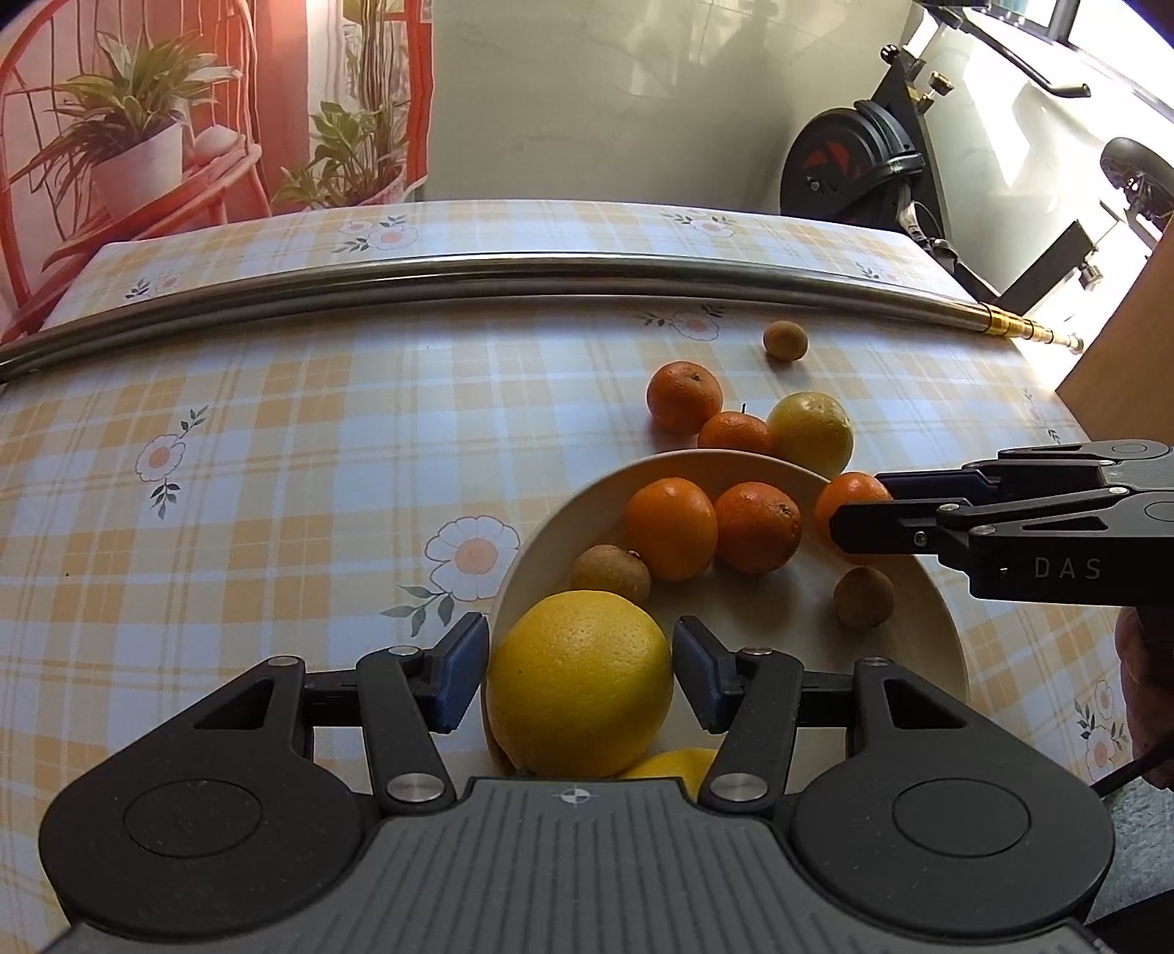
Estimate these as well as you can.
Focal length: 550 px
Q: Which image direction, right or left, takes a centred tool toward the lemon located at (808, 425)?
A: right
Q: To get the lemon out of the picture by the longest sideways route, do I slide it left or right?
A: left
